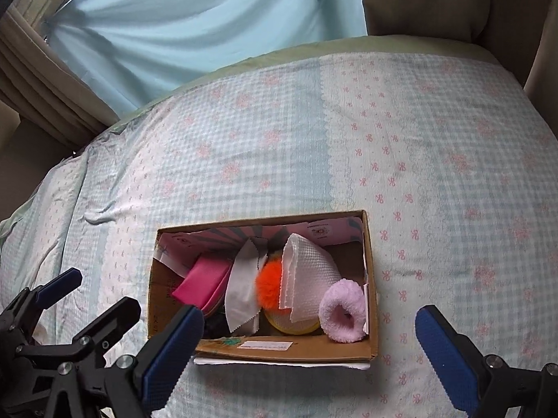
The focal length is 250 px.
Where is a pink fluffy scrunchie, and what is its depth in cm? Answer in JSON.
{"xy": [344, 312], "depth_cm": 28.0}
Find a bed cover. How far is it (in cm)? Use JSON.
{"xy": [450, 182], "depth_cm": 35.2}
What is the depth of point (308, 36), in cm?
70.3
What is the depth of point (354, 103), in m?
0.44
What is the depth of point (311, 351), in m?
0.26
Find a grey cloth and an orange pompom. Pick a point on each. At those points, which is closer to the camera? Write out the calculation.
Grey cloth: at (242, 296), depth ≈ 33.1 cm
Orange pompom: at (269, 280), depth ≈ 30.1 cm
Compare the depths: 30.1 < 33.1
Answer: orange pompom
